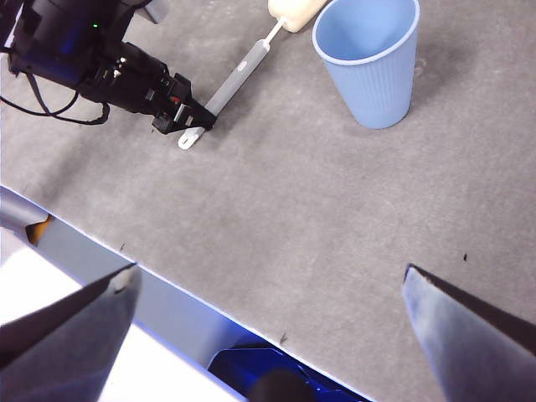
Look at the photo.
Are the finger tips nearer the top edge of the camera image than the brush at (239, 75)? No
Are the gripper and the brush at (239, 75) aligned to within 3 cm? No
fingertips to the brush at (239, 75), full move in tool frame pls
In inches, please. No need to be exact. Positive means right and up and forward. [-2, 2, 14]
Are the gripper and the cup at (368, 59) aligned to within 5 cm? No
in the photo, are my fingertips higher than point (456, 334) Yes
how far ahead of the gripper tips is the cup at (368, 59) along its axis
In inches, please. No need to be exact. 7
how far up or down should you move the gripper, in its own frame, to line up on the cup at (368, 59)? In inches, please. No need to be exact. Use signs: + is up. 3
